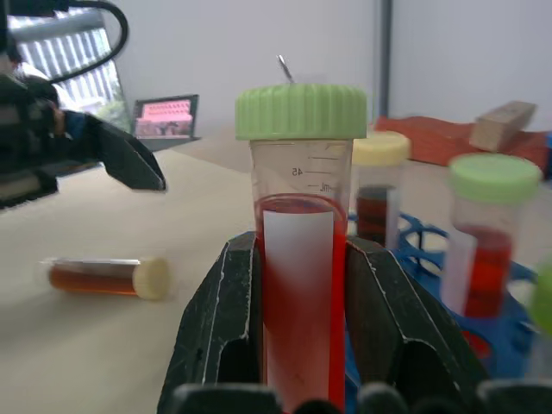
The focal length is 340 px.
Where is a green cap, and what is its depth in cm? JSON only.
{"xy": [290, 111], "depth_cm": 7.1}
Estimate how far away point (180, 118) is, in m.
1.12
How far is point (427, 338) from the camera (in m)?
0.06
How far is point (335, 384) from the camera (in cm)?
9.6
